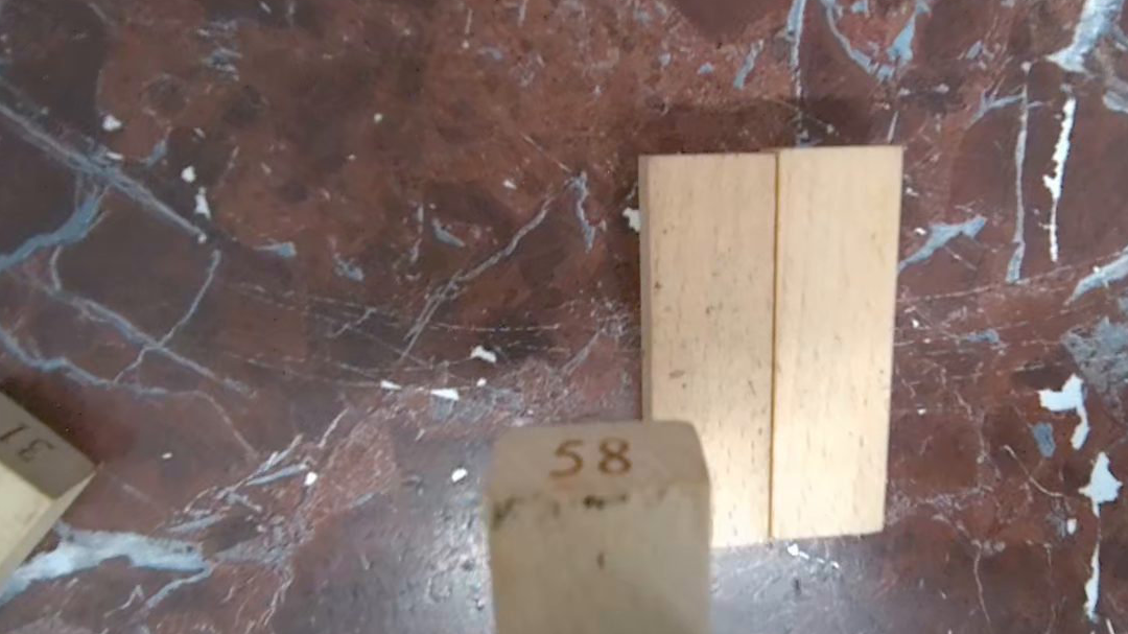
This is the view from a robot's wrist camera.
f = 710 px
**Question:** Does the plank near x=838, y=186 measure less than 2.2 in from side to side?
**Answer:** Yep.

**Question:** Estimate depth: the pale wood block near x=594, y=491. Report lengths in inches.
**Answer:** 3.0 in.

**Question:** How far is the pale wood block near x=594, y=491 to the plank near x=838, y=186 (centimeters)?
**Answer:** 8.3 cm.

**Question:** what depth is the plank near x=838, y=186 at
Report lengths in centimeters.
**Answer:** 13.5 cm.

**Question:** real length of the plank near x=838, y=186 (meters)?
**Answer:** 0.075 m.

